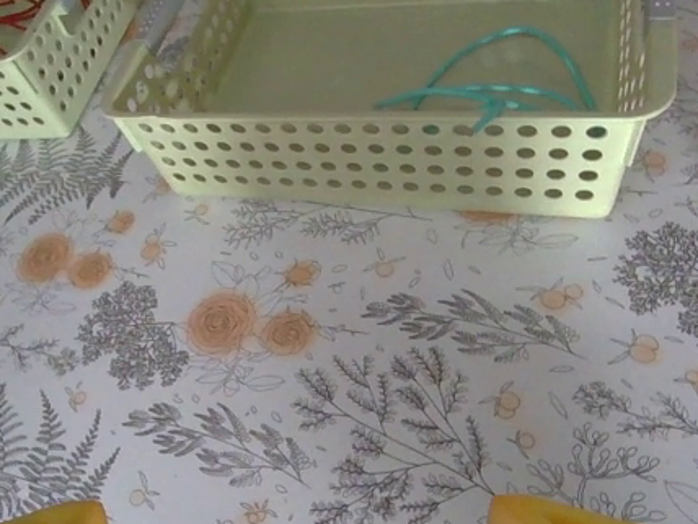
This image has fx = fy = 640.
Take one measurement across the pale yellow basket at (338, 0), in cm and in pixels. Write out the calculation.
True span ≈ 29.6 cm
Edges: (121, 56), (675, 56)
Span in pixels = 675 - 121 = 554 px
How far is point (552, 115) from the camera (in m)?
0.279
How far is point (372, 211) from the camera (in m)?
0.381
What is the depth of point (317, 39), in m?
0.475
